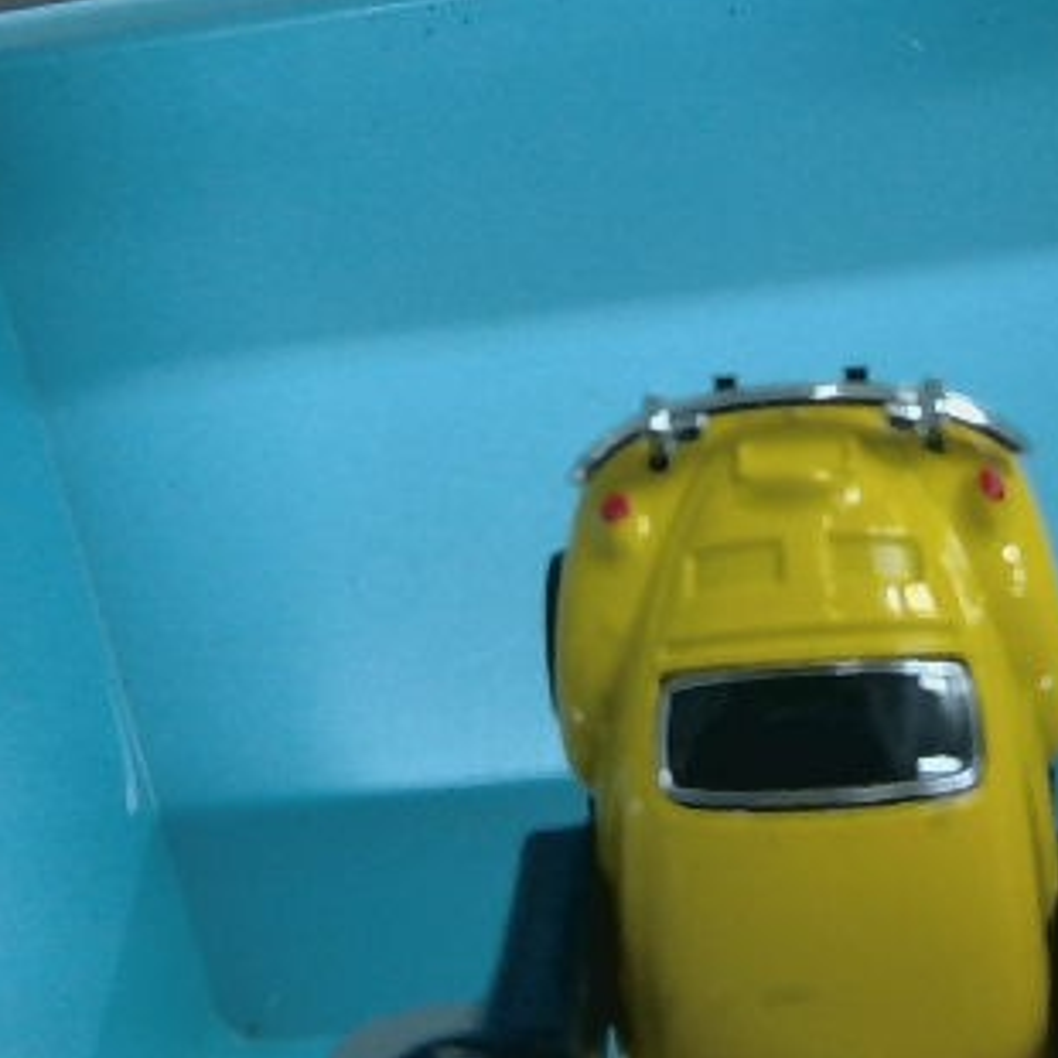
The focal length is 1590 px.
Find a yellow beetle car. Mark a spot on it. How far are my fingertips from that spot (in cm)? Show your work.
Where the fingertips would meet: at (823, 923), depth ≈ 16.0 cm
Yellow beetle car: at (810, 633), depth ≈ 13.3 cm
Ahead = object depth − fingertip depth = 13.3 − 16.0 = -2.7 cm
Right of the fingertips ≈ -0.3 cm
Down from the fingertips ≈ -3.4 cm
Straight-line distance = √(ahead² + right² + down²) = √((-2.7)² + (-0.3)² + (-3.4)²) = 4.4 cm
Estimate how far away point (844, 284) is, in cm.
28.8
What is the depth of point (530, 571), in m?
0.313
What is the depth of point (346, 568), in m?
0.317
